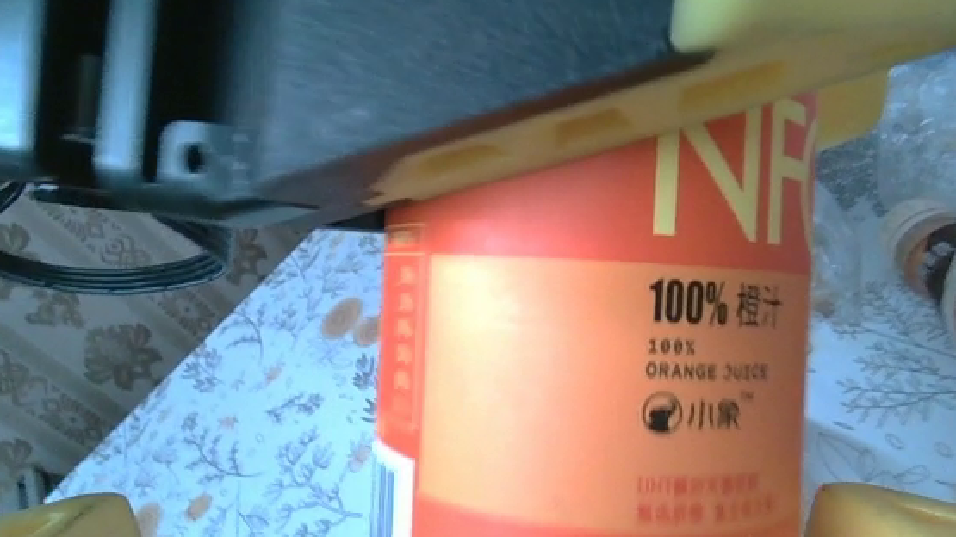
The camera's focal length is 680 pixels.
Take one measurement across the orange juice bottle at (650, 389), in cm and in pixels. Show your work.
True span ≈ 4.3 cm
Opposite edges: (424, 379), (802, 397)
Apparent span = √((802 − 424)² + (397 − 379)²) = 378 px
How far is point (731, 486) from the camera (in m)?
0.070
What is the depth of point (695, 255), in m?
0.068
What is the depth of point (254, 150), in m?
0.062
